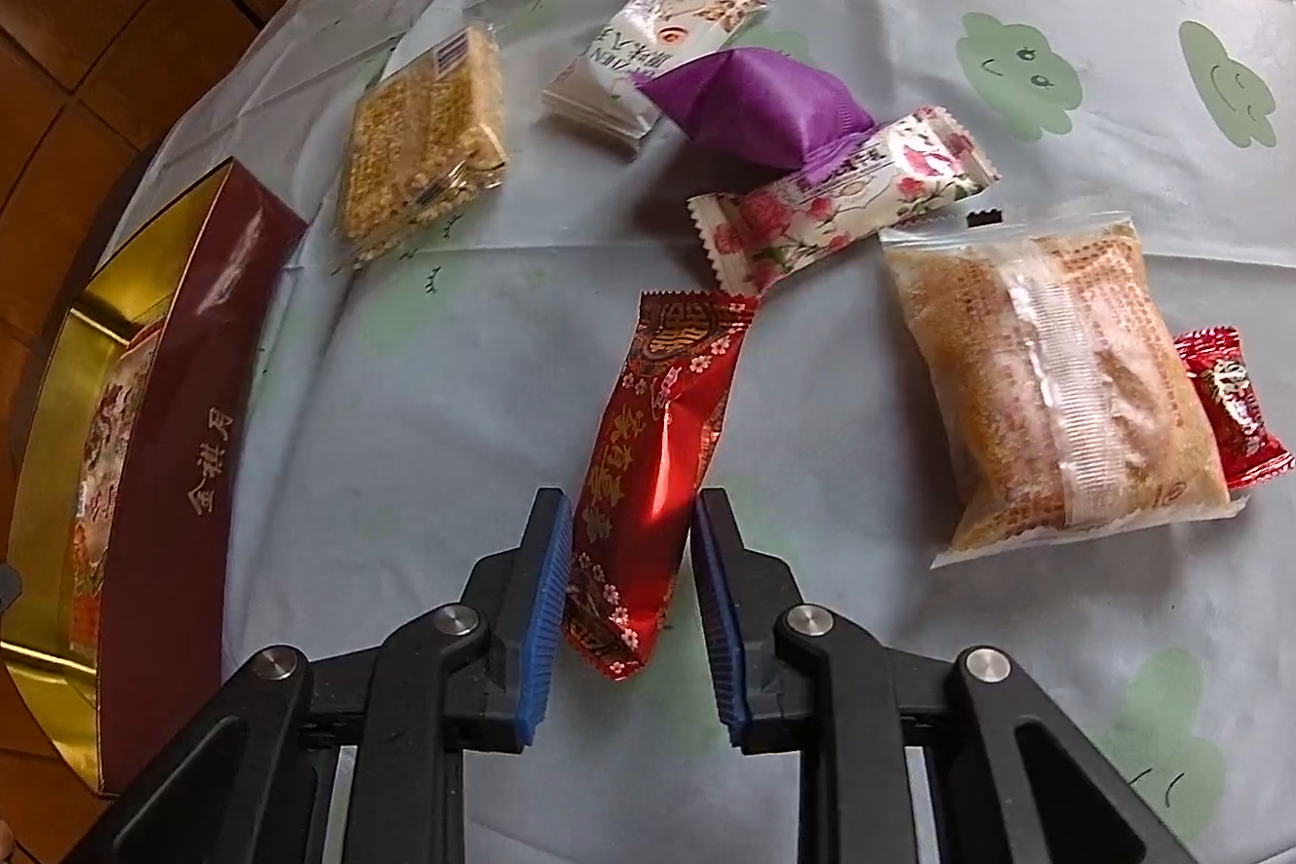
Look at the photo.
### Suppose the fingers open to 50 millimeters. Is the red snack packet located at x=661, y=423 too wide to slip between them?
no

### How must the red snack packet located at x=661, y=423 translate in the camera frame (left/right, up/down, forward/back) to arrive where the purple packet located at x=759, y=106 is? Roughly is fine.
26 millimeters to the right / 74 millimeters up / 21 millimeters forward

